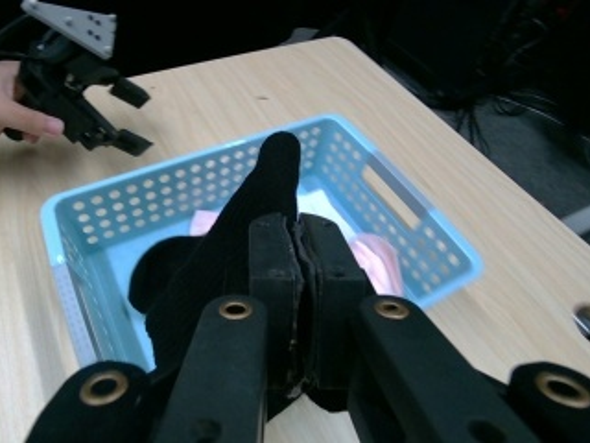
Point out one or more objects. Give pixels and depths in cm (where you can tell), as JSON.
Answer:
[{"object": "light blue perforated basket", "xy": [78, 216], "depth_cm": 32.1}, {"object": "black sock", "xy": [235, 237]}]

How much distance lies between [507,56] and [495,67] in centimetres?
9.4

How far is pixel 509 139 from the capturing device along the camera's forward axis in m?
1.667

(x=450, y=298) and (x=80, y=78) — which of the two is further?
(x=450, y=298)

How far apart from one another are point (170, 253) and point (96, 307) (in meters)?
0.076

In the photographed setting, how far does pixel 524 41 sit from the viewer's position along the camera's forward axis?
183.6 cm

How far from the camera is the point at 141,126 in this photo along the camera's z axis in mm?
484

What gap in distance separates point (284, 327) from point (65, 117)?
362mm

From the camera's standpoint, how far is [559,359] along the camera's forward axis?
1.277ft

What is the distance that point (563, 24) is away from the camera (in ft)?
5.751

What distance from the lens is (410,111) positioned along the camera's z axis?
59.0 cm

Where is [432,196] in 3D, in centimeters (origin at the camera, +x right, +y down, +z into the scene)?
(16.1, -2.9, 49.1)

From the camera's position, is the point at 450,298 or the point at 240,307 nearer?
the point at 240,307

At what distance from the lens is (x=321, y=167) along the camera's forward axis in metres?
0.455

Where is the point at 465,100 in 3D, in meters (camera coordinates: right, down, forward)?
(0.686, -0.490, 1.695)

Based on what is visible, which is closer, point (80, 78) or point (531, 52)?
point (80, 78)

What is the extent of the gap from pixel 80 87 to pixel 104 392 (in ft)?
1.272

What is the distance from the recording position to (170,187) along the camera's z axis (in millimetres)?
359
